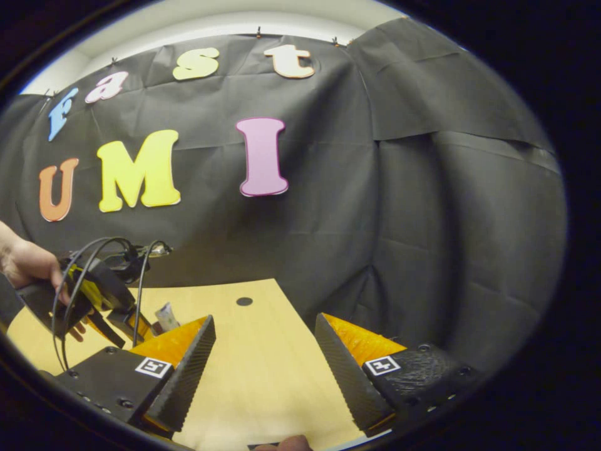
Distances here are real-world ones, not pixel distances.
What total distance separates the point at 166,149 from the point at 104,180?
27.0cm

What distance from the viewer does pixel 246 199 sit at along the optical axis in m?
0.625

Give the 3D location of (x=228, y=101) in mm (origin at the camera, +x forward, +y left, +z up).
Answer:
(573, 239, 520)

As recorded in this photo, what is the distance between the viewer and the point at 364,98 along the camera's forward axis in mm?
678

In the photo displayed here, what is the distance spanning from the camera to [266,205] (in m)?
0.650

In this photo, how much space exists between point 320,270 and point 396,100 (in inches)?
31.91

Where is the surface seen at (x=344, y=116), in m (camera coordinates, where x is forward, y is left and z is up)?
(0.678, -0.194, 0.485)

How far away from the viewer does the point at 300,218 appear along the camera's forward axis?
2.282 feet

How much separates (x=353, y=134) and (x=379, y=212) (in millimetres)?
354

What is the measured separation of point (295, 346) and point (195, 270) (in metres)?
0.440

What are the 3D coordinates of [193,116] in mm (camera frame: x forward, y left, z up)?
(540, 354, 444)

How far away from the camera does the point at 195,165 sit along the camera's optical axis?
562mm

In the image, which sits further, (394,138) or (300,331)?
(394,138)

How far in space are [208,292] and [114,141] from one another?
2.398ft

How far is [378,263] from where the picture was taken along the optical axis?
2.474 ft

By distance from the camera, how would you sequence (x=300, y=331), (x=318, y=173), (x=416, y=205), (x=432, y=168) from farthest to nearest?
(x=318, y=173)
(x=416, y=205)
(x=432, y=168)
(x=300, y=331)

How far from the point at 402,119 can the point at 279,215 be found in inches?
23.99

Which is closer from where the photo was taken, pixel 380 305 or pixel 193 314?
pixel 193 314

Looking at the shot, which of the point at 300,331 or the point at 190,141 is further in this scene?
the point at 190,141

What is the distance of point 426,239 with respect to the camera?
0.562 metres

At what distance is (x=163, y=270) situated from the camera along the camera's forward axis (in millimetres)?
558

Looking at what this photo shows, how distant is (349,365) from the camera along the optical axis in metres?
0.074

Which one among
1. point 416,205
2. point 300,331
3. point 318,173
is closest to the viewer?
point 300,331
